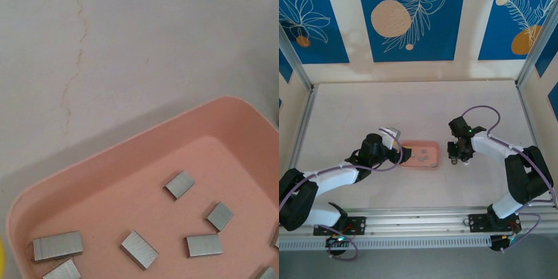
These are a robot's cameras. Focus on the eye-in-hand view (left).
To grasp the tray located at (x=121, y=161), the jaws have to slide left.
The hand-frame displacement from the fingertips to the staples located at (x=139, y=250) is 1 mm to the left, 79 mm down and 71 mm forward.
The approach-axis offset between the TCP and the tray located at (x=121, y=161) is 103 mm.
